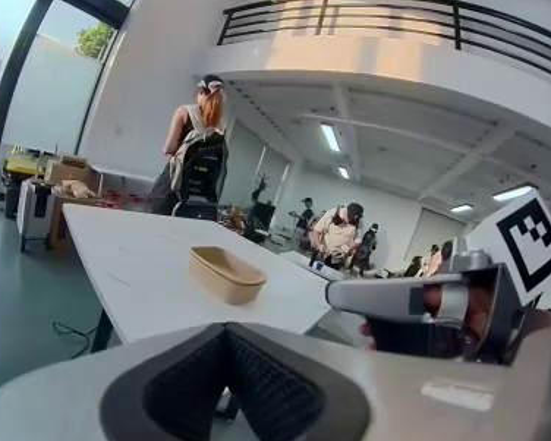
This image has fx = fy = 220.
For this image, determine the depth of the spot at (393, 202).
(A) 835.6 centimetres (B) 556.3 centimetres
B
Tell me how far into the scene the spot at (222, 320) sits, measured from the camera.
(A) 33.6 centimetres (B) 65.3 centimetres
A
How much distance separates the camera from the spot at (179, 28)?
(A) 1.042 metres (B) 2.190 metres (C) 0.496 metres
B
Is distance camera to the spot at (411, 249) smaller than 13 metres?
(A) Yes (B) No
A
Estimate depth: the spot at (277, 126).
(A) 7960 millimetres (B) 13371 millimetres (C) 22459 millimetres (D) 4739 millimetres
D
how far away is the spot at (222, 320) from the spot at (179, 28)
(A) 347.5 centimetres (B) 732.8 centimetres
A
